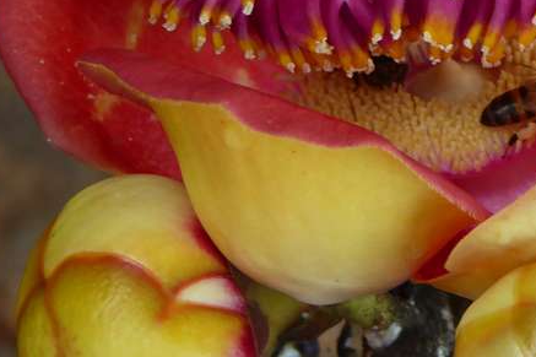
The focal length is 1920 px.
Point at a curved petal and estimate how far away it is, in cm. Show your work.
Position in the image: (292, 183)
Opposite edges: (82, 65), (428, 257)
Apparent size = √((428 - 82)² + (257 - 65)²) = 396 px
Physical size ≈ 3.6 cm
Depth = focal length × physical size / apparent size = 1920 × 3.6 / 396 = 17.5 cm
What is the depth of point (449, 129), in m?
0.207
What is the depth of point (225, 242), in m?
0.180
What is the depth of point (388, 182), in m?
0.173
